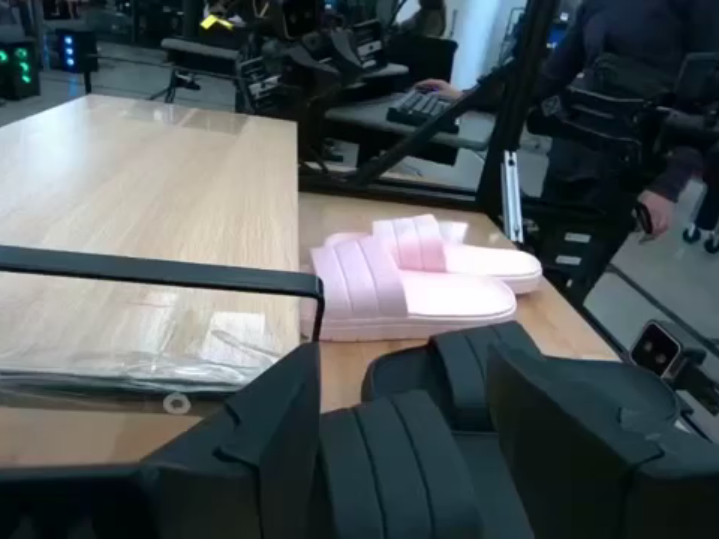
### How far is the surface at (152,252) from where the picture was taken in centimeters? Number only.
20.4

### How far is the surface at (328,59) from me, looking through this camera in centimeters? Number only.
55.1

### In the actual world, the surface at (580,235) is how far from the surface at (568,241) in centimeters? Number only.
2.3

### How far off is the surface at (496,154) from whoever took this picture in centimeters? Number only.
77.8

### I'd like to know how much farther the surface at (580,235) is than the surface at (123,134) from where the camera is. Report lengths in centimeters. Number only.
50.2

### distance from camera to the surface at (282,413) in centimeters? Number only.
7.0

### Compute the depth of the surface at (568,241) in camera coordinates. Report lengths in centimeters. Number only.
85.7

